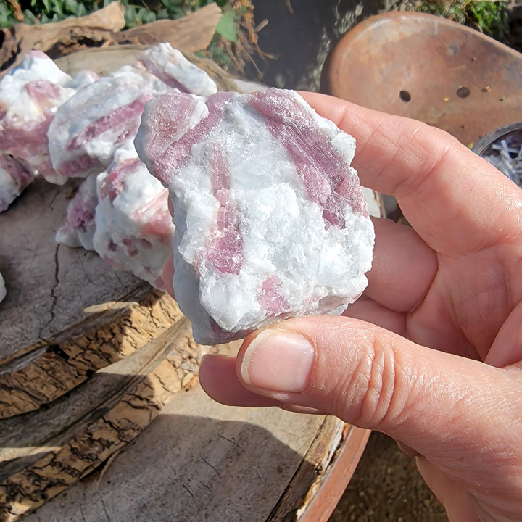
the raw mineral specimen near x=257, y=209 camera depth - 7.2 inches
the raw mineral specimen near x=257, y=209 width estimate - 1.9 inches
